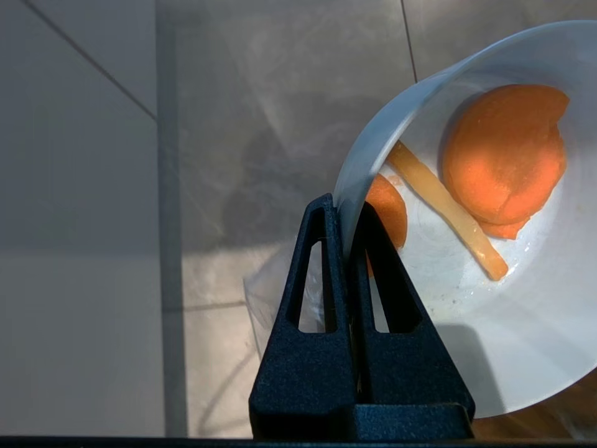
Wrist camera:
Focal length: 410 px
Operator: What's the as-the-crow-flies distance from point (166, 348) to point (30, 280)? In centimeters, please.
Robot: 30.7
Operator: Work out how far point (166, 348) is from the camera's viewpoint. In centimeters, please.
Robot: 57.1
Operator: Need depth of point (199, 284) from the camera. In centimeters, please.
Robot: 58.3
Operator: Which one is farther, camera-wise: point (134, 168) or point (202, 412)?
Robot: point (202, 412)
